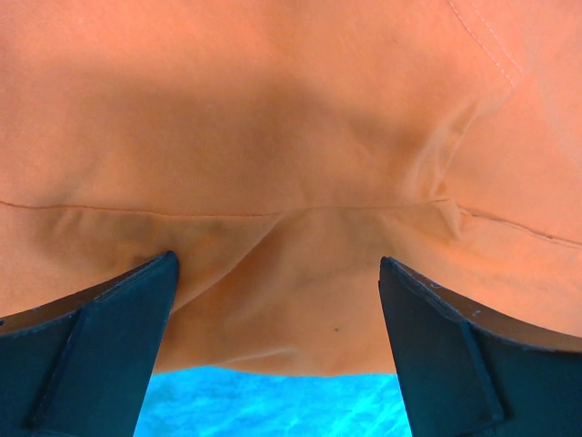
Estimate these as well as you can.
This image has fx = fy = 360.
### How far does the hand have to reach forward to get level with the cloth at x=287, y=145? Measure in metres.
0.036

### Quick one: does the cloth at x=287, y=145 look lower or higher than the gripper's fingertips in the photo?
higher

